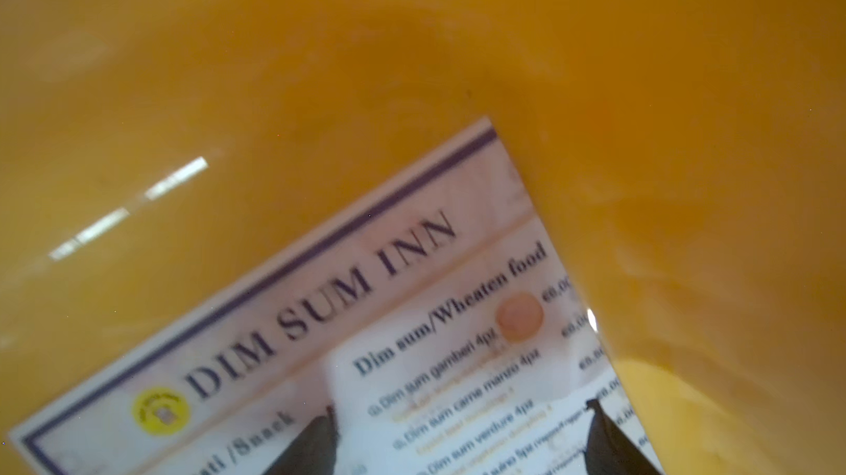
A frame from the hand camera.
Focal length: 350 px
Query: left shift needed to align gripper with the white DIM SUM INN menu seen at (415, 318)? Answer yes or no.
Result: Yes.
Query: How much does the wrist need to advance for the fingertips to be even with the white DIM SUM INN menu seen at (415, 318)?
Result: 13 mm.
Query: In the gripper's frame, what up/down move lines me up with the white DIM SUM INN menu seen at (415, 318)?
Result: 28 mm up.
